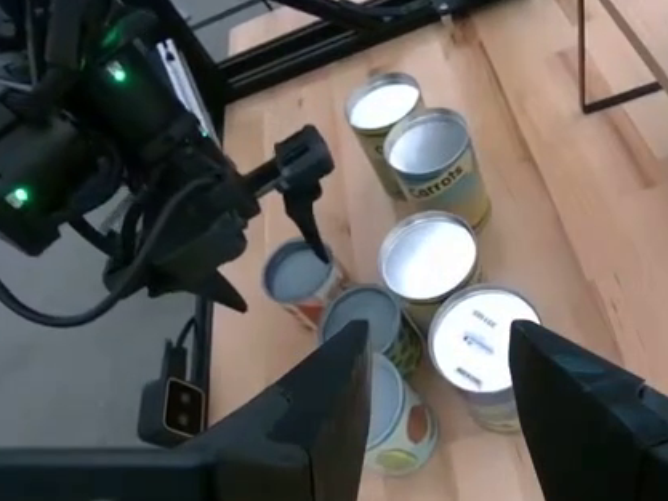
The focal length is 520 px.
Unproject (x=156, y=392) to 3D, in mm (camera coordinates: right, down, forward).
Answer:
(-138, 113, 428)

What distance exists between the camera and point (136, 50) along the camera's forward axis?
316 mm

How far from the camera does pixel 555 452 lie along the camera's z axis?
0.079 m

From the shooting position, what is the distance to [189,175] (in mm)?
329

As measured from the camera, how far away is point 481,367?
286mm

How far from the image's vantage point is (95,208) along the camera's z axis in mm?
321

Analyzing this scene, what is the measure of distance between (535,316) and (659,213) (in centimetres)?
18.5

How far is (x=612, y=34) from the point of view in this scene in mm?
502

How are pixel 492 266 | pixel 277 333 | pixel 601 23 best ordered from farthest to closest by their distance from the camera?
pixel 601 23 → pixel 277 333 → pixel 492 266

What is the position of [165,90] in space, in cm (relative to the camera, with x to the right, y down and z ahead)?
(-10.1, -9.8, 33.0)

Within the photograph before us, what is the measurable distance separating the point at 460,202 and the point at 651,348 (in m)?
0.174

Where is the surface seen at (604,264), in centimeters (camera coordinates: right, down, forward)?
(21.0, 1.1, 38.0)

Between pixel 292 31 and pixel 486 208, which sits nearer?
pixel 486 208

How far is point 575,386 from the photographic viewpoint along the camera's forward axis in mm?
71

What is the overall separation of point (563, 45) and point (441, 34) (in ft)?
0.498

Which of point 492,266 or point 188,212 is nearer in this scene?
point 188,212

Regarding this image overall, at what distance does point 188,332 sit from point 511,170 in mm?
337

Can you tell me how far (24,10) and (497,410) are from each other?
336 mm

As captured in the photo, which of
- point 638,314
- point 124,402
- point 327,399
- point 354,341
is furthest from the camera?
point 124,402

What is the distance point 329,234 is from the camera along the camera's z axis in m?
0.514

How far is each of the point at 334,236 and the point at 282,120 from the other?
8.18 inches

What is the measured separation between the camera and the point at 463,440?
0.355 meters

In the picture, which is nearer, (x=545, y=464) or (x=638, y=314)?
(x=545, y=464)
